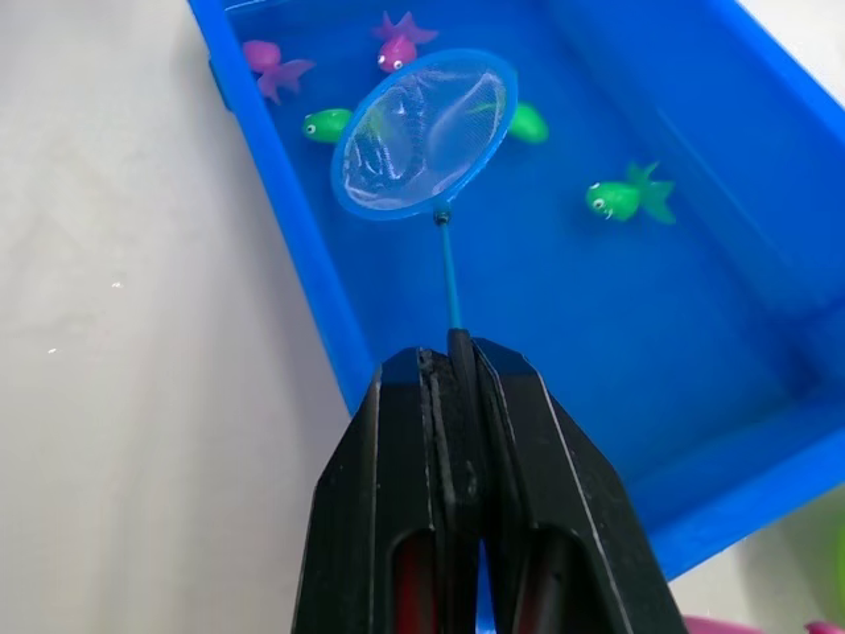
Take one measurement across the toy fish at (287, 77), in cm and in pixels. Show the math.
Real size ≈ 1.6 cm
Edge pixels: (280, 65), (296, 93)
Size in the image = √((296 − 280)² + (93 − 65)²) = 32 px
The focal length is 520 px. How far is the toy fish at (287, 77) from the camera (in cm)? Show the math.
Distance = focal length × real size ÷ size in the image = 520 × 1.6 ÷ 32 = 26.0 cm
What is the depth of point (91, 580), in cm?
17.9
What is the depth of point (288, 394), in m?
0.207
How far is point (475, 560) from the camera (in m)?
0.062
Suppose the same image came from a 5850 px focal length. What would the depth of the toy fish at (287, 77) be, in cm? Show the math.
Distance = focal length × real size ÷ size in the image = 5850 × 1.6 ÷ 32 = 292.5 cm
